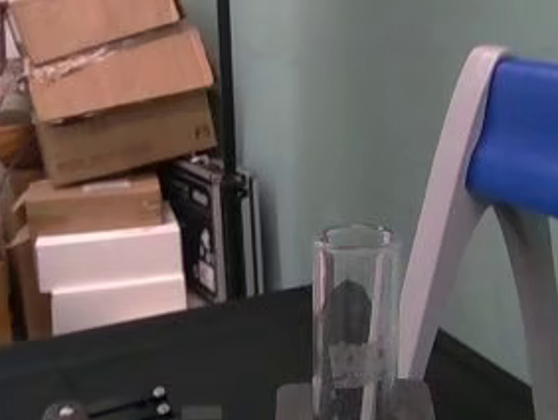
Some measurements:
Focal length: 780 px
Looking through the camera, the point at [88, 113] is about 1.74 m away.
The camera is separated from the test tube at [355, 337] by 0.15 m.
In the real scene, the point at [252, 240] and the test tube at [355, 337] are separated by 1.63 m, point to point.
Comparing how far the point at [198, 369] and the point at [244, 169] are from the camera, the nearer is the point at [198, 369].
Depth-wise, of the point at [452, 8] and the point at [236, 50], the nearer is the point at [452, 8].
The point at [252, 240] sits 1.78 m from the camera.
